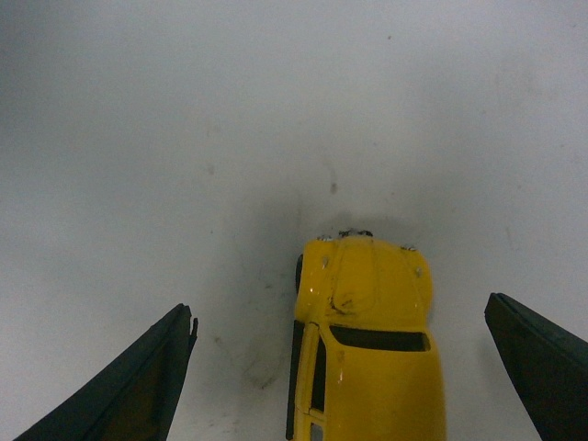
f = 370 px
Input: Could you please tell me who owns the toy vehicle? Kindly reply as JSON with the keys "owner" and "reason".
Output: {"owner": null, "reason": "The photo cannot show who owns the toy vehicle."}
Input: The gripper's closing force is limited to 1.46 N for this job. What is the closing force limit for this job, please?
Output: 1.46 N
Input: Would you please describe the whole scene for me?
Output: A yellow toy car with dark windows rests on a pale grey surface that has a few small marks and smudges. Two dark, pointed shapes, likely the gripper's fingers, reach in from the lower left and right on either side of it.
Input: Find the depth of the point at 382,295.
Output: 0.104 m
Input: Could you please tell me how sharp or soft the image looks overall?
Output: Slightly soft and a little blurry.
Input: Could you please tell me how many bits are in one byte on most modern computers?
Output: Eight bits.
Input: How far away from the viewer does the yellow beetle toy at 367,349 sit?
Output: 0.091 m
